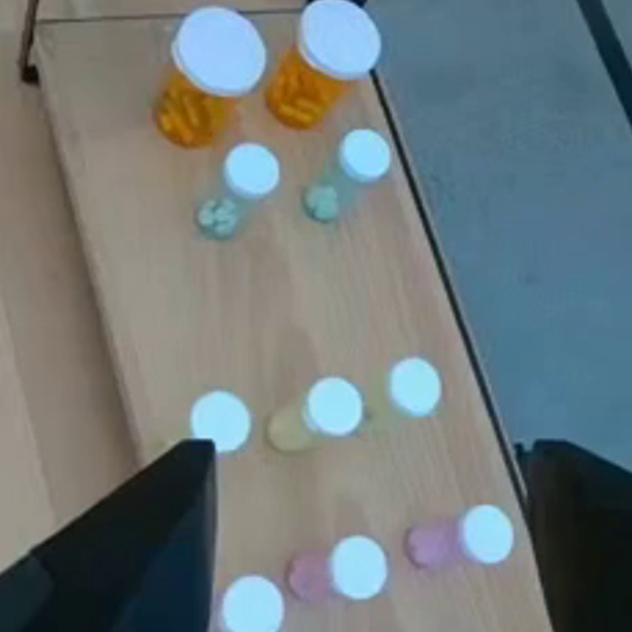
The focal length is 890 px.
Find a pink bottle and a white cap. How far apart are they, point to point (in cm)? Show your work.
Pink bottle: pixel (473, 536), depth: about 40.4 cm
White cap: pixel (219, 51), depth: about 43.1 cm
Difference in the image plane: about 25.7 cm
Depth difference = 43.1 - 40.4 = 2.7 cm
Total distance = sqrt(difference in the image plane^2 + depth difference^2) = sqrt(25.7^2 + 2.7^2) = 25.8 cm
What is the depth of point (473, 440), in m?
0.495
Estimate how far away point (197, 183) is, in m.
0.482
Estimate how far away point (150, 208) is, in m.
0.468
